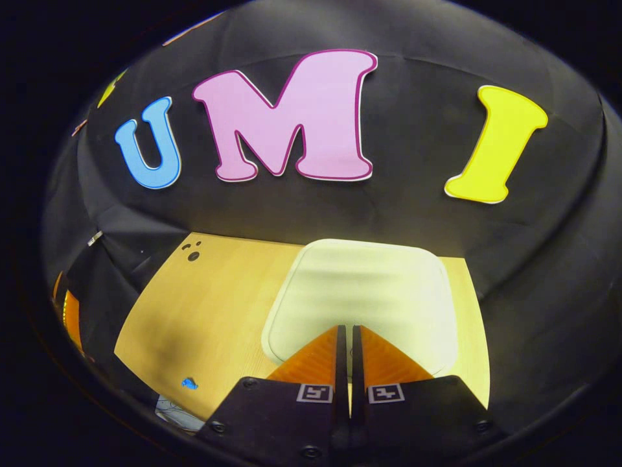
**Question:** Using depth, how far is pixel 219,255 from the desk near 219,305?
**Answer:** A straight line from pixel 219,255 to the desk near 219,305 would be 233 millimetres long.

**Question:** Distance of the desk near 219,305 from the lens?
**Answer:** The distance between the lens and the desk near 219,305 is 523 millimetres.

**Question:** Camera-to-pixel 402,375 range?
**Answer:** As far as I can tell, pixel 402,375 is 70 millimetres from the camera.

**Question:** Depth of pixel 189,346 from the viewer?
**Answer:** The z-distance from the camera to pixel 189,346 is 412 millimetres.

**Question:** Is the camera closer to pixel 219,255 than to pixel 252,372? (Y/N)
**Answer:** N

